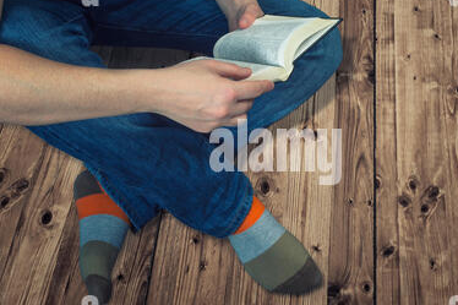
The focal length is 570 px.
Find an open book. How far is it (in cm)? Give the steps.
Location: (272, 44)
Edges: (192, 59), (339, 22)
Size in the image = √((339 - 192)² + (59 - 22)²) = 152 px
Real size ≈ 21.0 cm
Distance = focal length · real size / size in the image = 570 · 21.0 / 152 = 78.8 cm
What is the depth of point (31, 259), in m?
0.95
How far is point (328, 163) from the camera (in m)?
1.00
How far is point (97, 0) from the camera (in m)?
0.87
